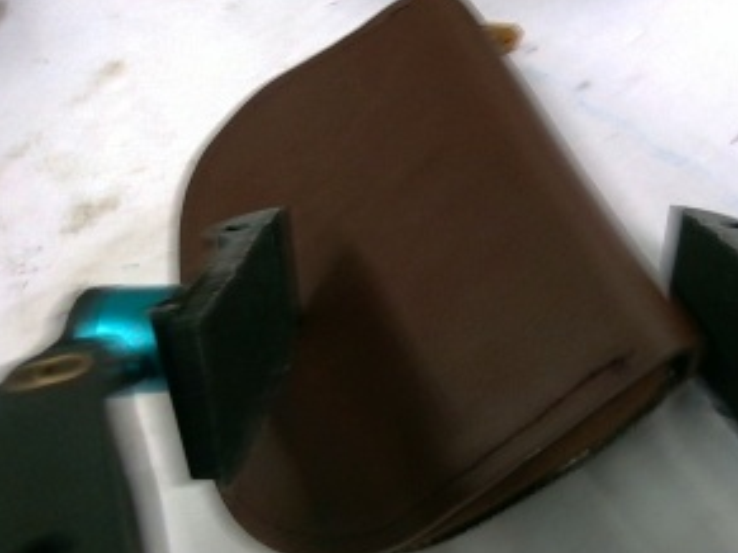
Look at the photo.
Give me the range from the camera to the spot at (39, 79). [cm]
It's about 26.5 cm away.
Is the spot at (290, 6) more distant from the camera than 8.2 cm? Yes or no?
Yes.
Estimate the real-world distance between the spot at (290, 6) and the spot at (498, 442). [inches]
Estimated: 7.1 in.
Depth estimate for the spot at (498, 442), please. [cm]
About 7.4 cm.
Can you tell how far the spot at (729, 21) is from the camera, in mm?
The spot at (729, 21) sits about 118 mm away.
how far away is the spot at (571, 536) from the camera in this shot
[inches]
The camera is 3.6 in from the spot at (571, 536).
